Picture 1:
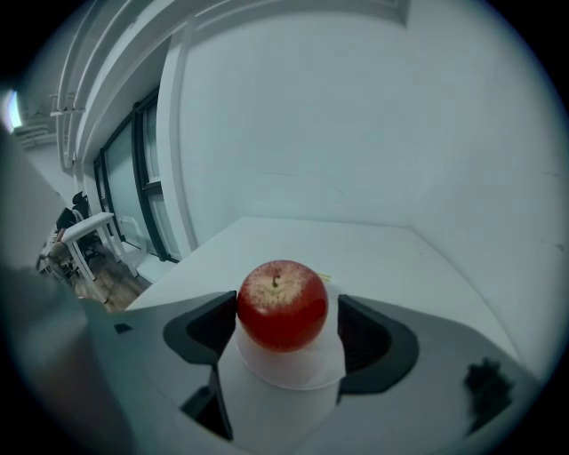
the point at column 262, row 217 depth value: 19.2 inches
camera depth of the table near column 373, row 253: 10.5 inches
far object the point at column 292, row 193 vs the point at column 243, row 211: The point at column 243, row 211
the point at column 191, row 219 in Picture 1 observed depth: 22.7 inches
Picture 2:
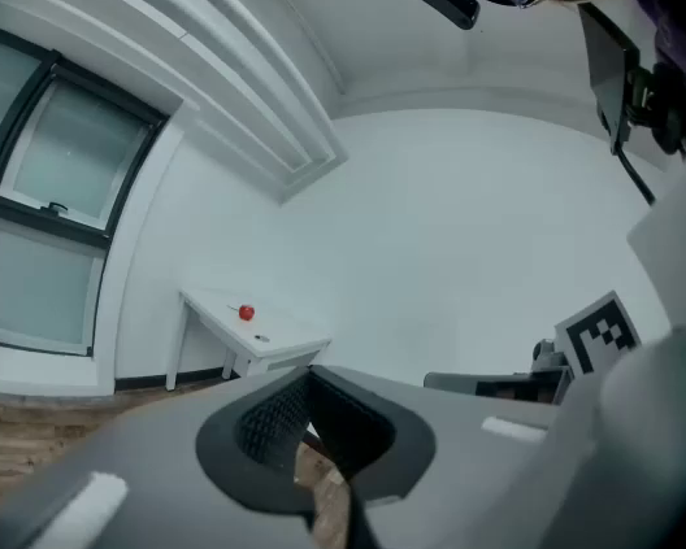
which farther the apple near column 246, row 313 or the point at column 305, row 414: The apple near column 246, row 313
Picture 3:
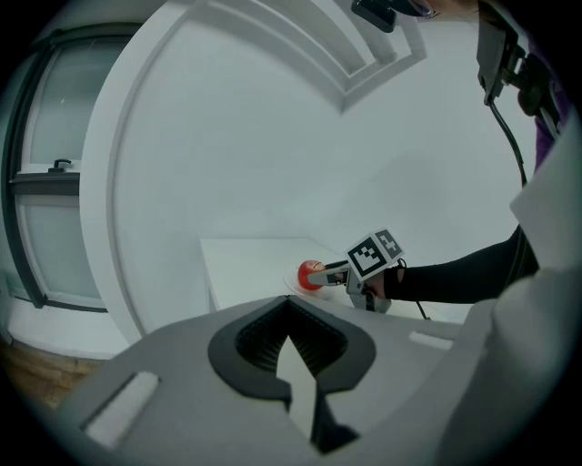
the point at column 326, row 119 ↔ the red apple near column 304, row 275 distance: 31.1 inches
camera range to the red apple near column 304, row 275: 13.5 inches
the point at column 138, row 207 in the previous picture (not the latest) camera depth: 24.1 inches
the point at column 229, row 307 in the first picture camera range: 2.9 inches
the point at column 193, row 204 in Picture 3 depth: 16.3 inches
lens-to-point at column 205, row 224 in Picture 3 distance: 18.2 inches
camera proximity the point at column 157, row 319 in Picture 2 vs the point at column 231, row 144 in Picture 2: The point at column 157, row 319 in Picture 2
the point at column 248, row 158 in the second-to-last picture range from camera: 45.4 inches
